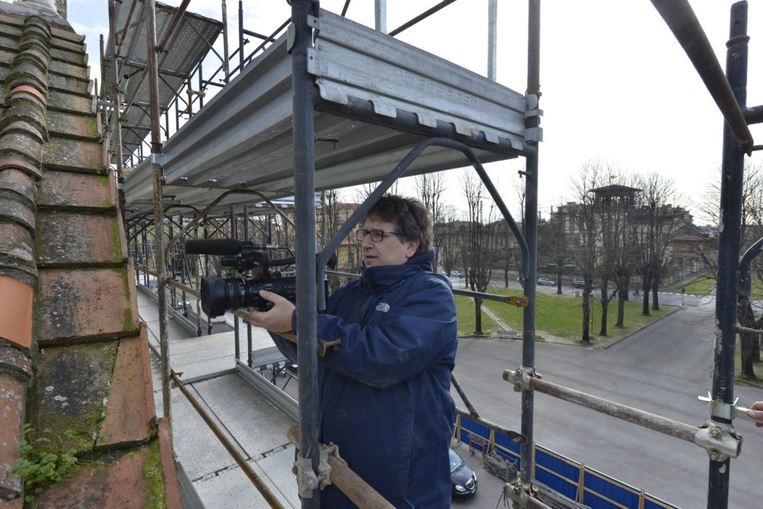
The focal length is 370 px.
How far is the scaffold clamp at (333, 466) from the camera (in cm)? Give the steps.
Opposite edges: (323, 443), (323, 489)
Actual size ≈ 17.4 cm
Size in pixels = 489 - 443 = 46 px
Depth = focal length * actual size / size in pixels = 370 * 17.4 / 46 = 140.0 cm
